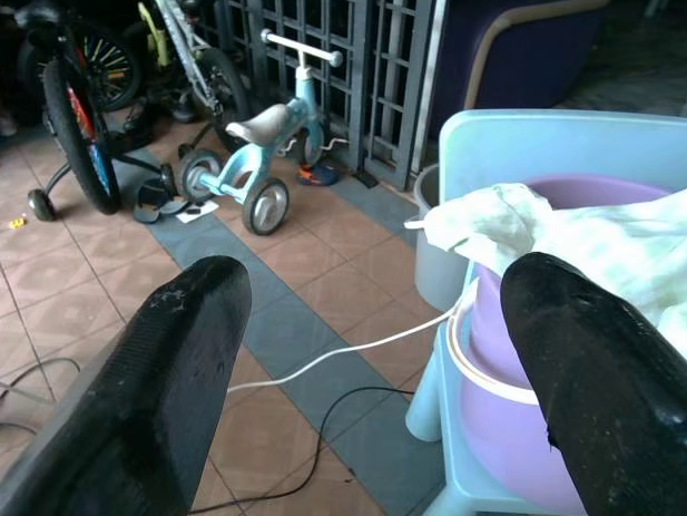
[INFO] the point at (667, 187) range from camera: 58.4 cm.
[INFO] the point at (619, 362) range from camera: 6.3 cm.
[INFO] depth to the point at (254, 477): 86.1 cm.
